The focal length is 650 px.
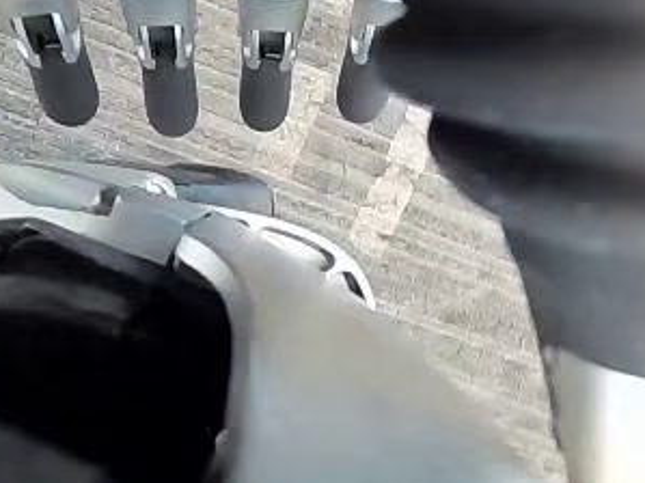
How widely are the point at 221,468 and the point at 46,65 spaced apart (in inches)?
4.98

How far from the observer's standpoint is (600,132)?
0.060m

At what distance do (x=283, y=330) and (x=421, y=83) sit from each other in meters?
0.043

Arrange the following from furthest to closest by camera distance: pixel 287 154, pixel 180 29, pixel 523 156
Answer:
pixel 287 154, pixel 180 29, pixel 523 156

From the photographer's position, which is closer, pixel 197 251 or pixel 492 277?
pixel 197 251

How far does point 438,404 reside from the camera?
9.2 centimetres

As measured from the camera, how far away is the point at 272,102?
20.3cm

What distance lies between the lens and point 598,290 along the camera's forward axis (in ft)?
0.227

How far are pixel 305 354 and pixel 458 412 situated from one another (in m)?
0.022

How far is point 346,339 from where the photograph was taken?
0.100m

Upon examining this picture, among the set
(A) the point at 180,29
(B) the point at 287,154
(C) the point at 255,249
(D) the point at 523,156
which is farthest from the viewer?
(B) the point at 287,154

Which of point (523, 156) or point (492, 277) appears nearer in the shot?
point (523, 156)

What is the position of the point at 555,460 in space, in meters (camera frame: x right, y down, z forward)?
(0.272, 0.254, 0.800)

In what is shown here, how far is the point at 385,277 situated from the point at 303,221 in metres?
0.112

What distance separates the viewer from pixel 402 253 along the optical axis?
0.730m

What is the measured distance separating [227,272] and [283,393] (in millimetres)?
50

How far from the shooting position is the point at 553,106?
2.38 inches

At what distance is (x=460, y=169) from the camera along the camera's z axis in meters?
0.075

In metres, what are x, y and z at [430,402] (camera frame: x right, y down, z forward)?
(0.015, 0.022, 0.091)

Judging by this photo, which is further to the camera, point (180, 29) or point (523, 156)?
point (180, 29)

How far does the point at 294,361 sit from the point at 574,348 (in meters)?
0.034

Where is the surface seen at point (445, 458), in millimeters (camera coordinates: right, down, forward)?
(14, 25, 80)

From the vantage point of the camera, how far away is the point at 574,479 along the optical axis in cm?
8.4
